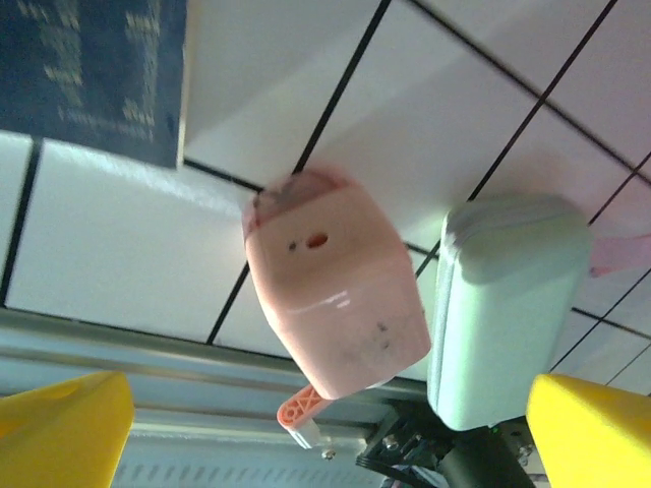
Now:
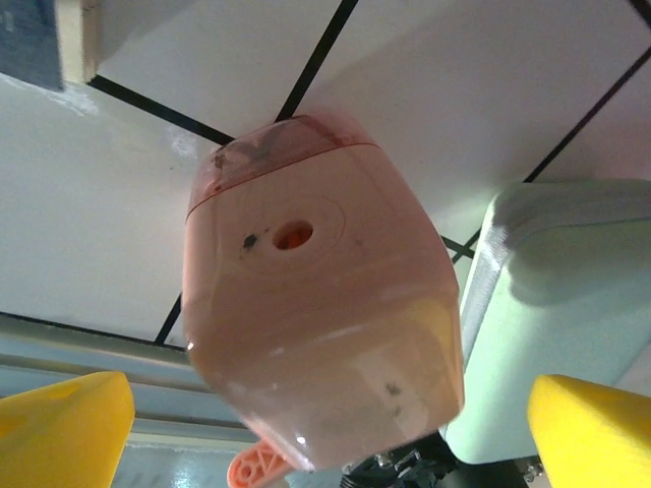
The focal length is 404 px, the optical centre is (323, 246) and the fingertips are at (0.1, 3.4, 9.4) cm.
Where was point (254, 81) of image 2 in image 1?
[278, 151]
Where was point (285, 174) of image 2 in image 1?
[305, 207]
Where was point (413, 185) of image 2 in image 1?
[386, 208]
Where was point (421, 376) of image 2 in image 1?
[398, 319]
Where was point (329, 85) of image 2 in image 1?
[325, 148]
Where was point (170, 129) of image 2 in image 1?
[225, 187]
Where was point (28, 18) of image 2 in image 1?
[162, 134]
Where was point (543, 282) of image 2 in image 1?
[480, 266]
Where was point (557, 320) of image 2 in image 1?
[496, 294]
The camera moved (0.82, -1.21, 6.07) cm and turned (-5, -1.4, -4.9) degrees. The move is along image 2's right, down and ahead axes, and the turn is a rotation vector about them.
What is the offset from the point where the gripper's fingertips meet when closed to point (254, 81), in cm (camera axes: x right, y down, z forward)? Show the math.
Match in image 1: (278, 151)
Lens distortion: small
Corrected for the turn = (278, 151) rotated by (5, 1.4, 4.9) degrees = (297, 110)
Parallax in x = 297 - 254 = 43 px
Pixels from centre = 297 - 323 = -26 px
Depth = (focal length × move right - pixels from centre × move ahead) / parallax = (404 × 0.82 - (-26) × 6.07) / 43 = (331.28 - (-157.82)) / 43 = 489.1 / 43 = 11.4 cm
Right of the camera = (x - centre x) × depth / focal length = (254 - 323) × 11.4 / 404 = -1.9 cm
Down from the camera = (y - centre y) × depth / focal length = (81 - 246) × 11.4 / 404 = -4.7 cm
Offset = (right, down, depth) - fingertips = (-1.9, -4.7, 11.4) - (0.1, 3.4, 9.4) = (-2.0, -8.1, 2.0) cm
Between the fingers? no
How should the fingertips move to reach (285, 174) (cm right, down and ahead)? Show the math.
Match in image 1: (305, 207)
Lens distortion: small
Corrected for the turn = (305, 207) rotated by (5, 1.4, 4.9) degrees = (320, 170)
Parallax in x = 320 - 285 = 35 px
Pixels from centre = 320 - 323 = -3 px
Depth = (focal length × move right - pixels from centre × move ahead) / parallax = (404 × 0.82 - (-3) × 6.07) / 35 = (331.28 - (-18.21)) / 35 = 349.49 / 35 = 10.0 cm
Right of the camera = (x - centre x) × depth / focal length = (285 - 323) × 10.0 / 404 = -0.9 cm
Down from the camera = (y - centre y) × depth / focal length = (174 - 246) × 10.0 / 404 = -1.8 cm
Offset = (right, down, depth) - fingertips = (-0.9, -1.8, 10.0) - (0.1, 3.4, 9.4) = (-1.0, -5.2, 0.6) cm
Between the fingers? no
